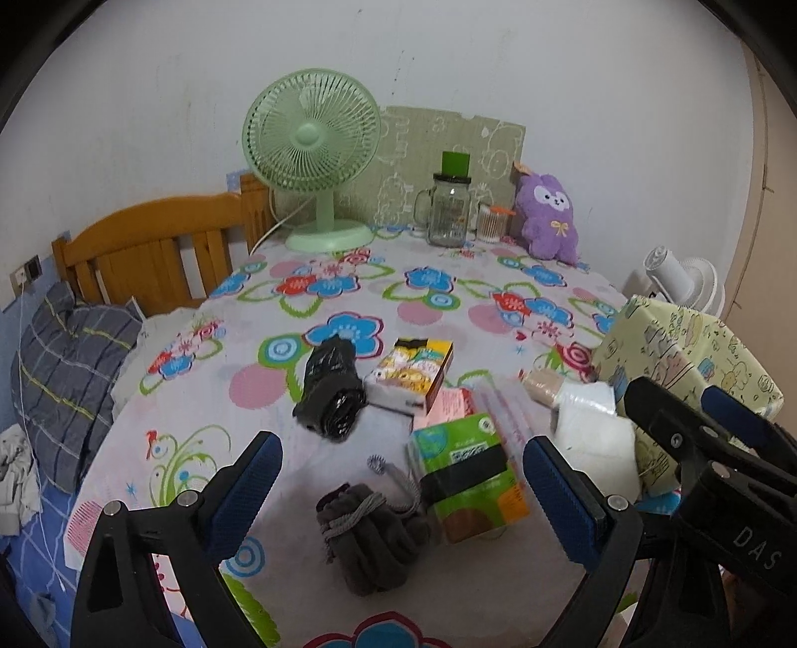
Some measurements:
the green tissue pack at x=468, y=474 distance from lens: 0.162 metres
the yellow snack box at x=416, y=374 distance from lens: 0.227 metres
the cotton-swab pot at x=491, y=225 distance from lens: 0.595 metres
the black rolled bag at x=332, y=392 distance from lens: 0.192 metres
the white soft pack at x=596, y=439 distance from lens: 0.190 metres
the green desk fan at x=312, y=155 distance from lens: 0.373 metres
